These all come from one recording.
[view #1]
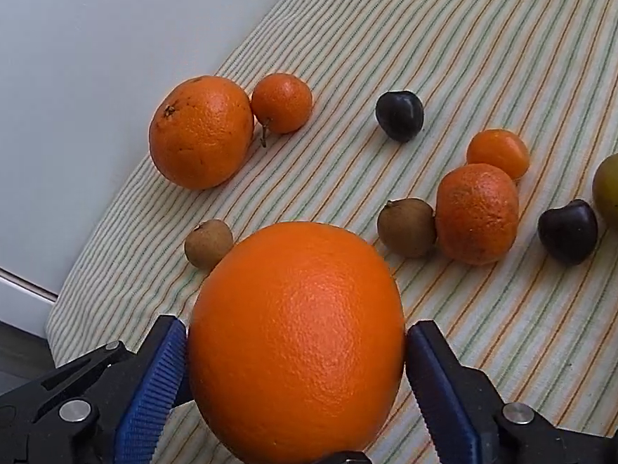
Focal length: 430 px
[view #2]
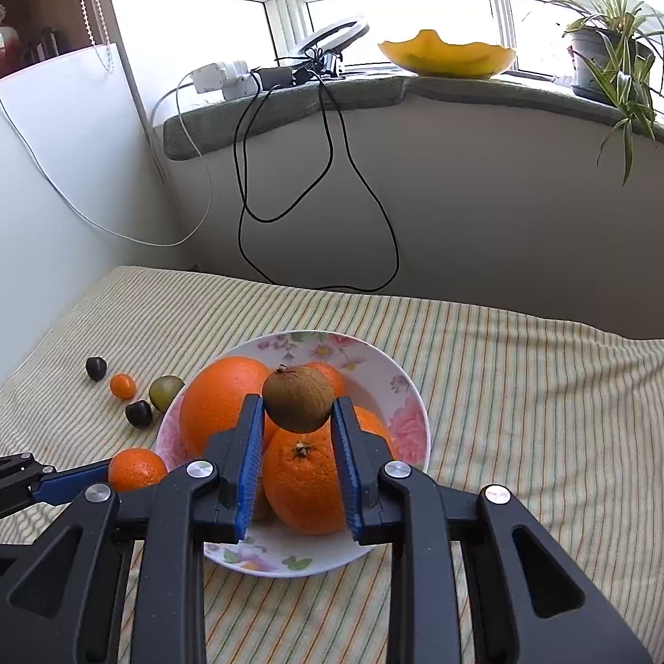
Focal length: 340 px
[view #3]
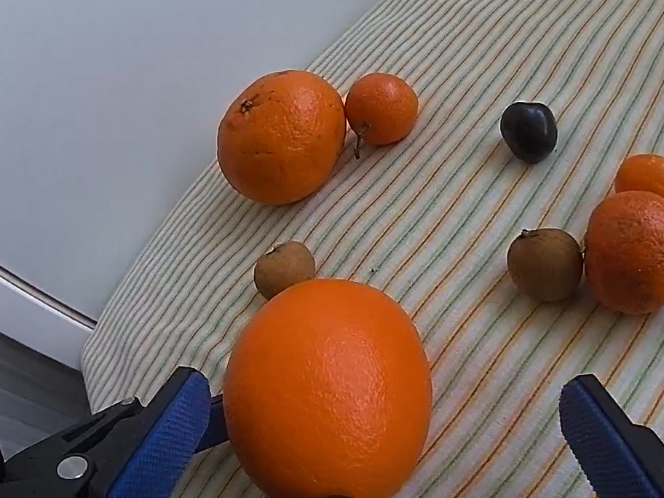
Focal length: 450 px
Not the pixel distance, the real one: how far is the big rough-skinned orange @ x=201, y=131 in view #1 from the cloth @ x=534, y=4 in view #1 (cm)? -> 21.1
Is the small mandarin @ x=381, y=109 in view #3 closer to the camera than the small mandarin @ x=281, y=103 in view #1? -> yes
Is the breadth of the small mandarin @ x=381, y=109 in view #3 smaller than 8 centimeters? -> yes
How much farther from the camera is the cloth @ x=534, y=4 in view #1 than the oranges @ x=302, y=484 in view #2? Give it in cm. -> 6.4
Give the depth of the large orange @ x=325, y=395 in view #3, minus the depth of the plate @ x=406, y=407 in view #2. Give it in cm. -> -8.5
